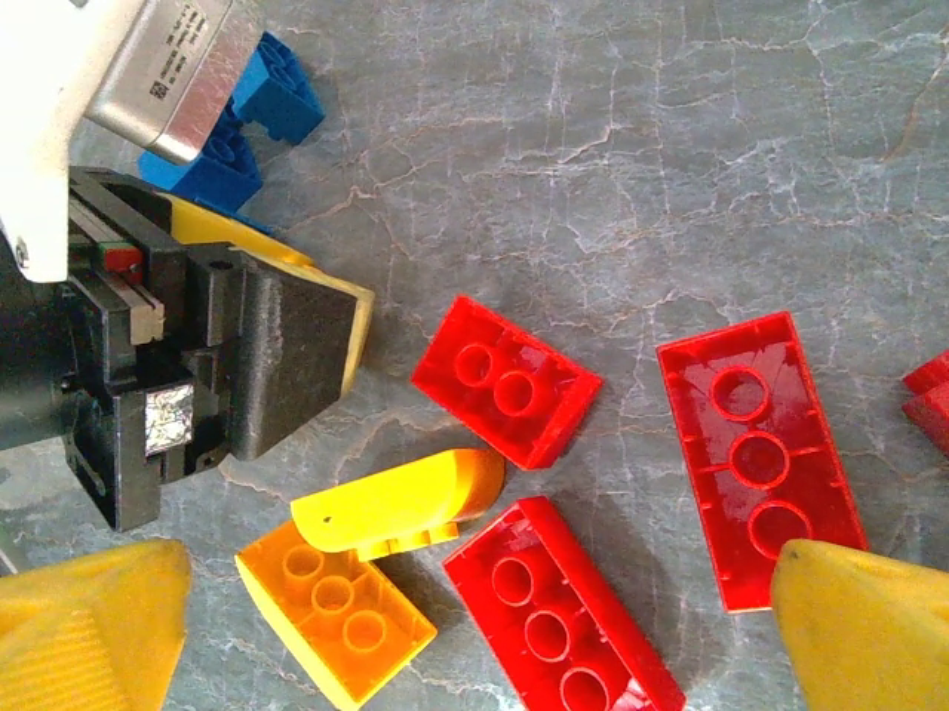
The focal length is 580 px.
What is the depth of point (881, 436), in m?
0.14
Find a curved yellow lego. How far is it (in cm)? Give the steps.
Pixel: (401, 504)
Edge pixels: (307, 540), (504, 477)
Apparent size = √((504 − 307)² + (540 − 477)²) = 207 px
Physical size ≈ 6.4 cm
Distance = focal length × physical size / apparent size = 580 × 6.4 / 207 = 17.9 cm
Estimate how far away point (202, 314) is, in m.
0.14
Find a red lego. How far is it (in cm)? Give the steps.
Pixel: (556, 615)
Edge pixels: (505, 671), (614, 594)
Apparent size = √((614 − 505)² + (671 − 594)²) = 133 px
Physical size ≈ 3.6 cm
Distance = focal length × physical size / apparent size = 580 × 3.6 / 133 = 15.7 cm
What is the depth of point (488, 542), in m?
0.17
